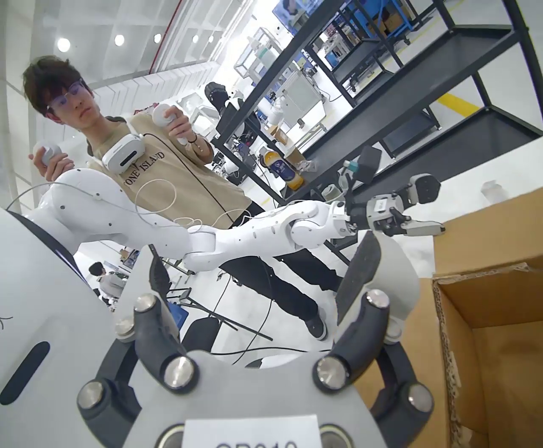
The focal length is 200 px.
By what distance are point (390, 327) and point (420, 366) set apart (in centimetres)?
19.9

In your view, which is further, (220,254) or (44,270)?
(220,254)

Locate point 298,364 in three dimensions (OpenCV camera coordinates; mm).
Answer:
(10, 43, 60)

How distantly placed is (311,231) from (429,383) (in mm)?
293

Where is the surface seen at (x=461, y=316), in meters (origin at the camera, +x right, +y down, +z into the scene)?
(0.274, 0.130, 0.262)

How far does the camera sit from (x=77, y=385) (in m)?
0.23

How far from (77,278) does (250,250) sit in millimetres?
323

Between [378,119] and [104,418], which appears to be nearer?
[104,418]

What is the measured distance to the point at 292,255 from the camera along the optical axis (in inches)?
40.34

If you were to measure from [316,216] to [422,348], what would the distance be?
10.95 inches

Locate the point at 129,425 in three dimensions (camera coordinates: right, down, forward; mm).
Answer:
(-38, 57, 53)

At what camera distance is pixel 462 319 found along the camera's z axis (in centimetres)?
26.2

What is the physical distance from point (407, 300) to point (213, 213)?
0.76 metres

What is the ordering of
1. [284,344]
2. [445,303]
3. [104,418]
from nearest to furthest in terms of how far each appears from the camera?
[104,418] < [445,303] < [284,344]

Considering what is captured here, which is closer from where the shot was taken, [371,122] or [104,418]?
[104,418]

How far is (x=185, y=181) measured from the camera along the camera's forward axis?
766 mm

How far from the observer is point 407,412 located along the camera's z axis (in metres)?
0.06

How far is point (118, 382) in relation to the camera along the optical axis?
0.211 feet

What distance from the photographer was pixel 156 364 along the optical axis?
2.38 inches

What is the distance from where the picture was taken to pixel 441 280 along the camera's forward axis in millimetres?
235

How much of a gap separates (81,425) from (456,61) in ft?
3.17

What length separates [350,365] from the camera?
0.06 meters

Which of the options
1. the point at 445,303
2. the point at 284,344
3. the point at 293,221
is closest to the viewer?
the point at 445,303
